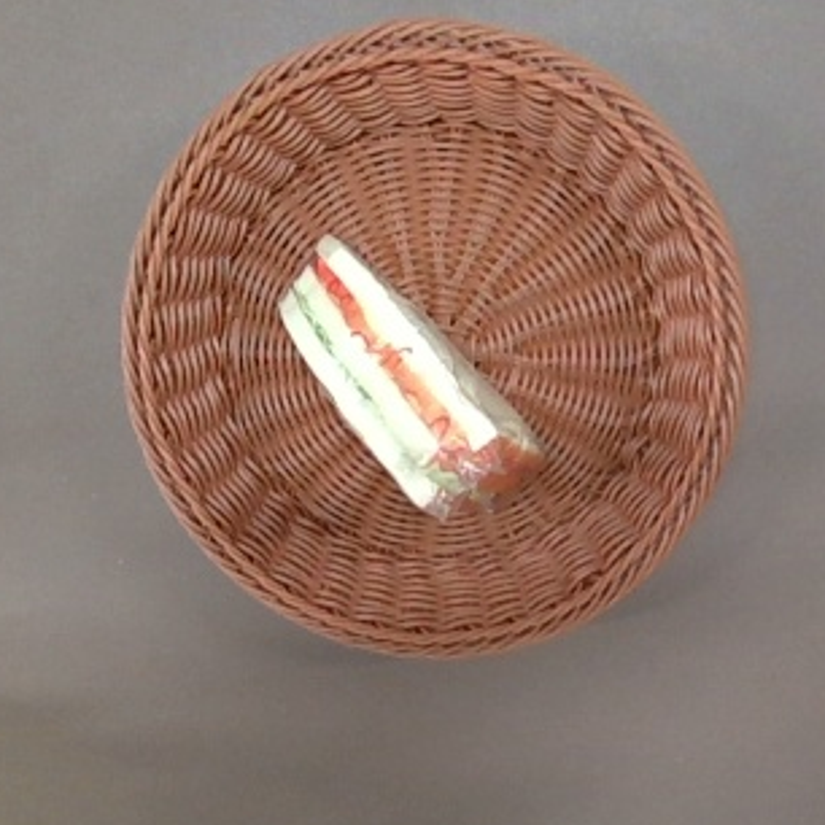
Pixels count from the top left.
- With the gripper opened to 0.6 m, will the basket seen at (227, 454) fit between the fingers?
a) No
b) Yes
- b) Yes
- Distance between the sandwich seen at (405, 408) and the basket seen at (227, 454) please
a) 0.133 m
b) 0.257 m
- a) 0.133 m
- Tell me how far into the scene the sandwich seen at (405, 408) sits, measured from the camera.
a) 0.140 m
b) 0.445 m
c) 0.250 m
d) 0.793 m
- b) 0.445 m
